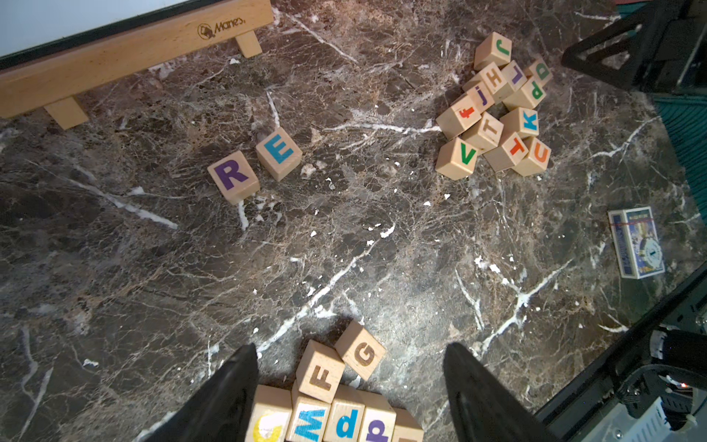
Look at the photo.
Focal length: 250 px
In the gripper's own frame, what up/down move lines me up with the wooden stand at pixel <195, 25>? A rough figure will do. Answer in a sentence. The up/down offset of the wooden stand at pixel <195, 25> from the tool axis, in the gripper's own frame, is 12 centimetres up.
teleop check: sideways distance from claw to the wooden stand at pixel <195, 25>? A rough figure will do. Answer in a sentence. Compared with the fingertips, the wooden stand at pixel <195, 25> sits off to the side by 11 centimetres to the left.
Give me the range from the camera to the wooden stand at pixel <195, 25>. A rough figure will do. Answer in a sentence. The distance from the camera to the wooden stand at pixel <195, 25> is 18 centimetres.
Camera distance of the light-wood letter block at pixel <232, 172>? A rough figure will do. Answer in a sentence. The distance between the lens and the light-wood letter block at pixel <232, 172> is 20 centimetres.
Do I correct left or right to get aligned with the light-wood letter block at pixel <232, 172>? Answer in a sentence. With respect to the fingers, the light-wood letter block at pixel <232, 172> is located on the left.
